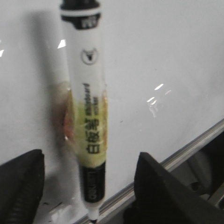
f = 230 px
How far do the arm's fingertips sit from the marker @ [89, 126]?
Roughly 28 millimeters

